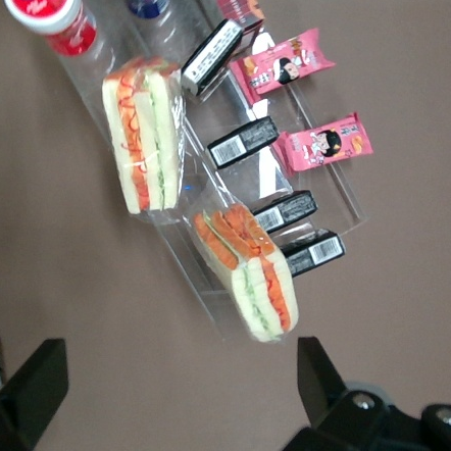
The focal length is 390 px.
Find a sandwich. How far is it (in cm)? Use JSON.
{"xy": [243, 256], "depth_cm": 30.2}
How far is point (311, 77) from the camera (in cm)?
54.7
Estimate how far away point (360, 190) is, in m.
0.562
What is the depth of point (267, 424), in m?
0.574
